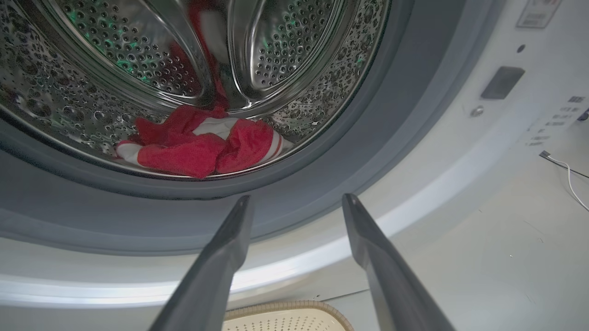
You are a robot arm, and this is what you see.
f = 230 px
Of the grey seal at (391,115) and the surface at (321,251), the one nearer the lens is the grey seal at (391,115).
